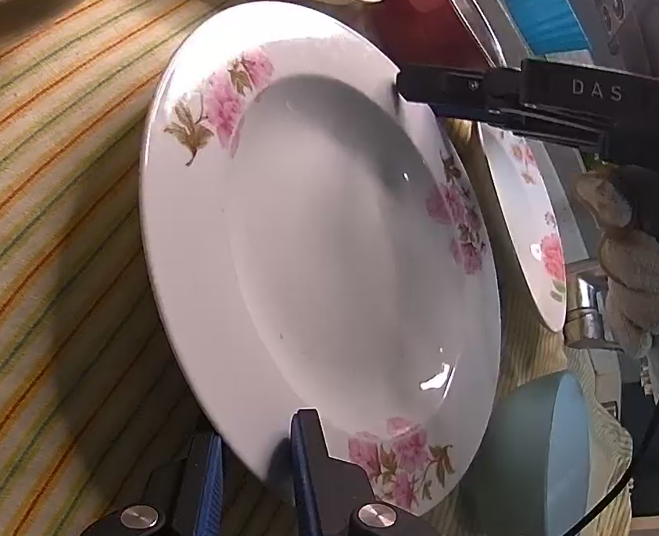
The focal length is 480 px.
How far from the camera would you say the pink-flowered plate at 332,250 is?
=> About 17.8 centimeters from the camera.
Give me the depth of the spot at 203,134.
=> About 12.5 centimeters.
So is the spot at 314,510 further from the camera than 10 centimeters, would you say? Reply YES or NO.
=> NO.
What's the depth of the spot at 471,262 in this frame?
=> The depth is 23.7 centimeters.
